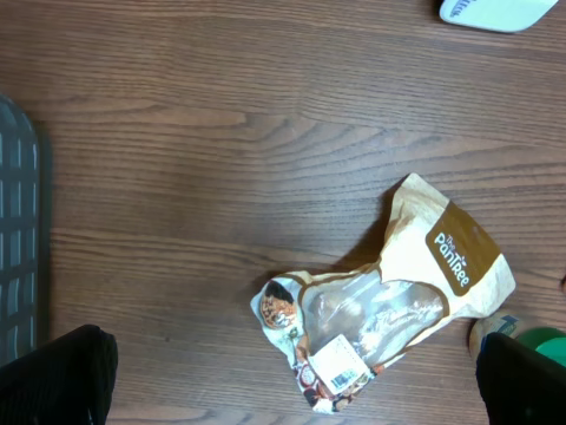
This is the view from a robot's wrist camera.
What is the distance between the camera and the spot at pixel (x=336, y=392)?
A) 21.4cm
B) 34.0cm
B) 34.0cm
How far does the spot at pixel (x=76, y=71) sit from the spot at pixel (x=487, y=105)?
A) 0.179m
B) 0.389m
B) 0.389m
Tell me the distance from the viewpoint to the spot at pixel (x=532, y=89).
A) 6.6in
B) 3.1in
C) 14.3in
C) 14.3in
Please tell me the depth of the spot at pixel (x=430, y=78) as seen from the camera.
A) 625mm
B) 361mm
B) 361mm
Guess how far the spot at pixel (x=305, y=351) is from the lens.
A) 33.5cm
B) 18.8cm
A) 33.5cm
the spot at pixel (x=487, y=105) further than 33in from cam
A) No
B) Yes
A) No
